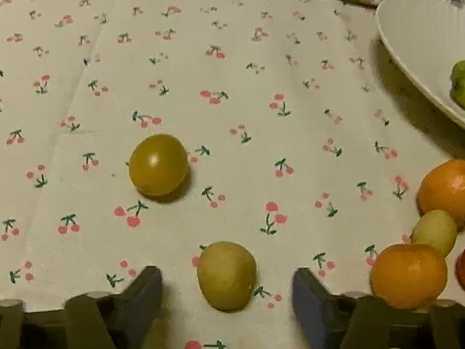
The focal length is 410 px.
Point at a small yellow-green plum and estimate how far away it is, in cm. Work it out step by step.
Pixel: (226, 275)
Edge pixels: (226, 241), (226, 312)
Apparent span = 312 − 241 = 71 px
Physical span ≈ 3.0 cm
Depth = focal length × physical span ÷ apparent span = 410 × 3.0 ÷ 71 = 17.3 cm
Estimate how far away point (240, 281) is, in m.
0.161
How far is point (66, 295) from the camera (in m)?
0.162
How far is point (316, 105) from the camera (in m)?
0.258
